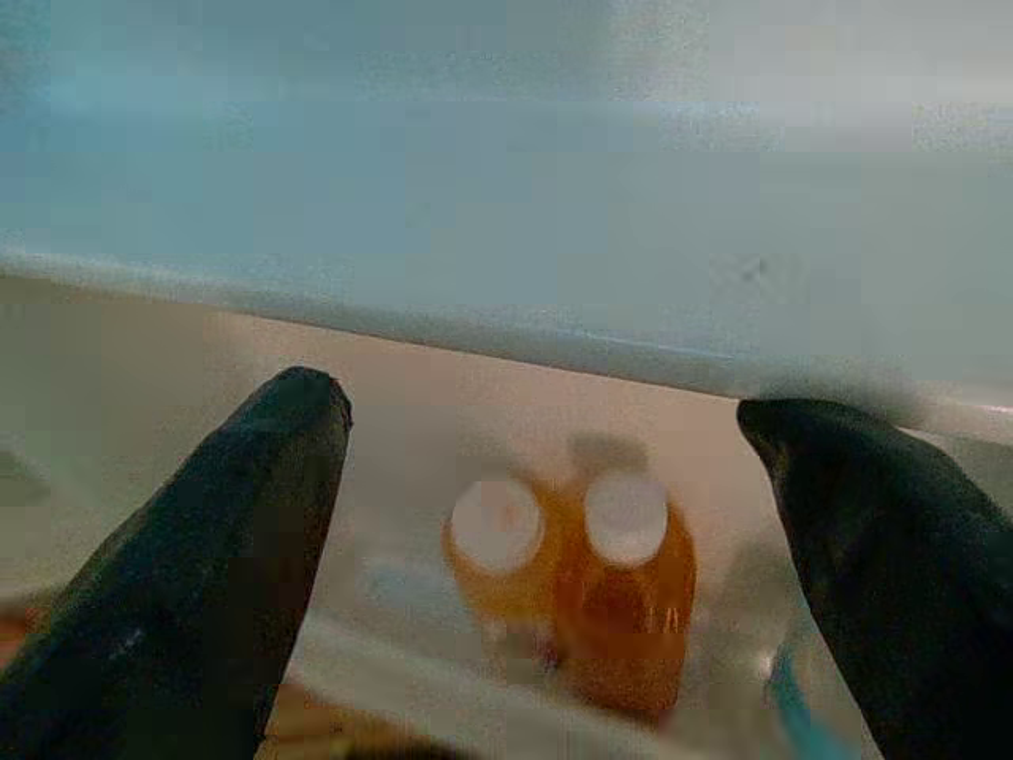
A snug case is made for the bottle at 627,577 and another for the white cap at 624,505. Which case should the gripper reach for to store the bottle at 627,577, the smaller box or the bigger box?
Answer:
the bigger box
If the bottle at 627,577 were set centered on the white cap at 624,505, would some of the white cap at 624,505 still show around it when seen from above?
Answer:
no
